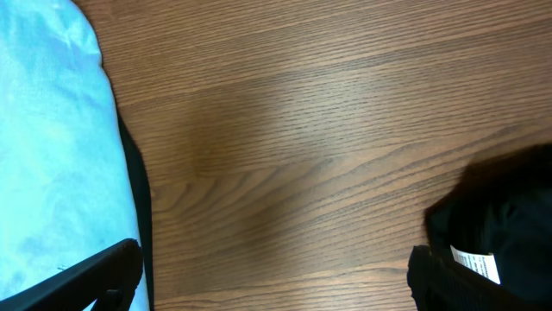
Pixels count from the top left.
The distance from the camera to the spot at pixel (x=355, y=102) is twenty-eight centimetres.
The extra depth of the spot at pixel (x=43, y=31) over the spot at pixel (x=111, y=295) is seventeen centimetres.
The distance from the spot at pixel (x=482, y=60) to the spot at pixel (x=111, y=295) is thirty-four centimetres.
